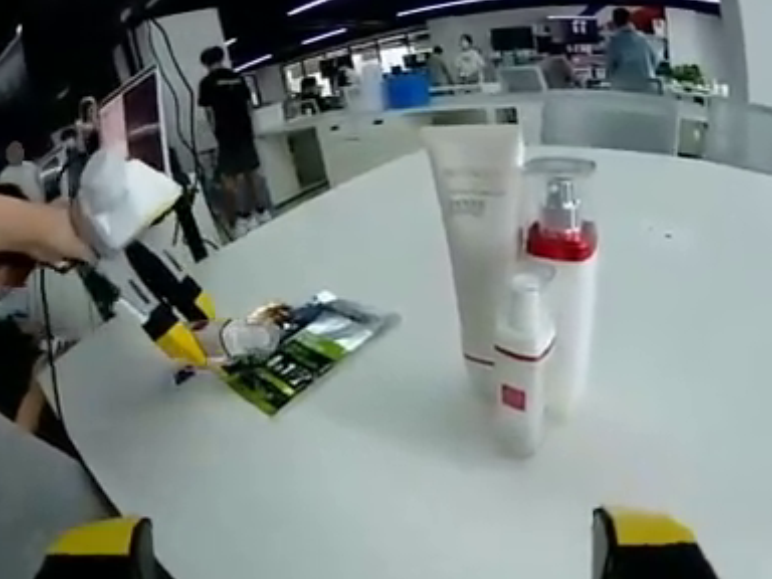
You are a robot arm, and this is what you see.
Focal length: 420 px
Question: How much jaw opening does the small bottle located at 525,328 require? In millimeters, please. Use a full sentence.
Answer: The small bottle located at 525,328 has a width of 27 millimeters.

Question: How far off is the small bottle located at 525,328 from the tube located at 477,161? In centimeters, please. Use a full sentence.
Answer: The segment joining the tube located at 477,161 and the small bottle located at 525,328 has a length of 9.5 centimeters.

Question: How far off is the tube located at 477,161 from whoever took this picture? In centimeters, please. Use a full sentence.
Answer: In camera coordinates, the tube located at 477,161 has a depth of 21.4 centimeters.

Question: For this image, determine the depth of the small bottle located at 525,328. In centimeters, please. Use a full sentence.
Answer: Seen from the camera, the small bottle located at 525,328 lies at a depth of 19.8 centimeters.

